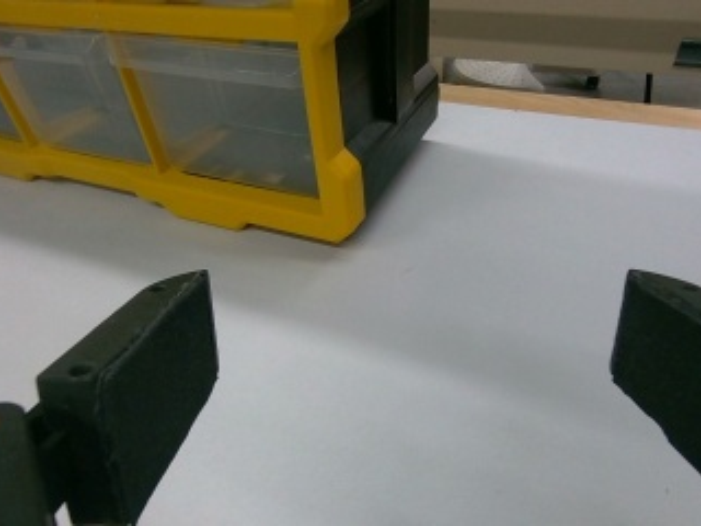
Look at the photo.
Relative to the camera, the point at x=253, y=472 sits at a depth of 6.7 inches.
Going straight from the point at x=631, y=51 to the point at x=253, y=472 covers 55.3 inches.
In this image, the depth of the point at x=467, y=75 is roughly 65.3 inches.
